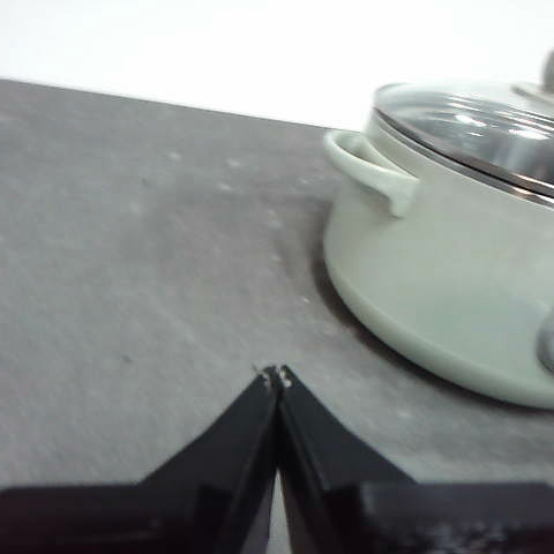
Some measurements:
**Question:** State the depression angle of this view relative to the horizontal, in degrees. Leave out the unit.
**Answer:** 31

